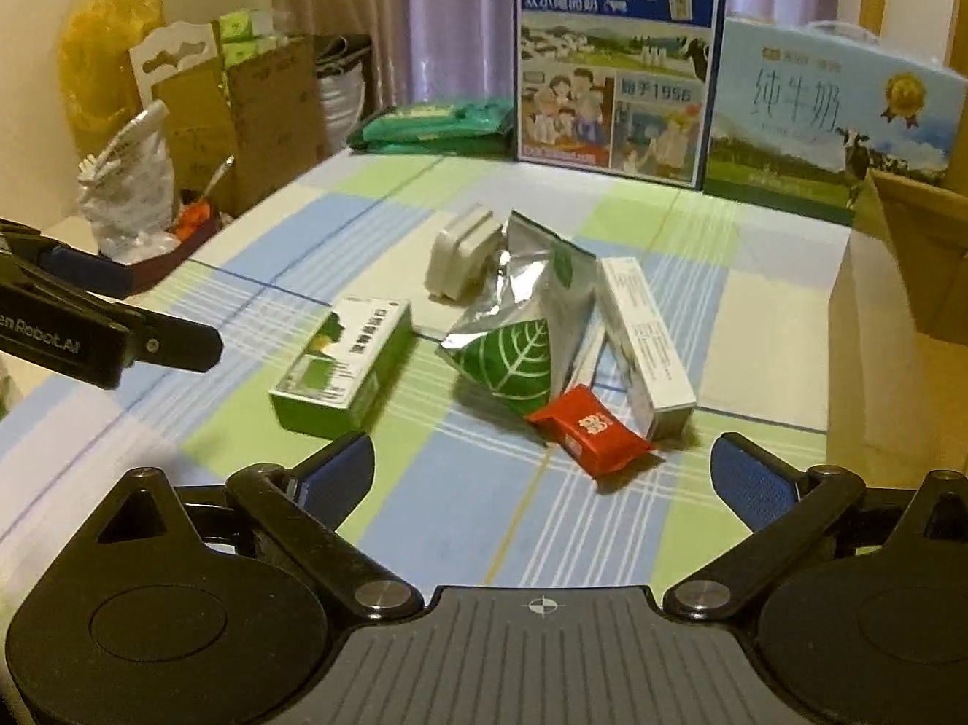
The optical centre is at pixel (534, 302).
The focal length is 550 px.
Prompt: Give three numbers, x, y, z, in millimetres: the position of the red packet relative to the camera, with axes x forward, y right, z up.
Response: [297, 27, -69]

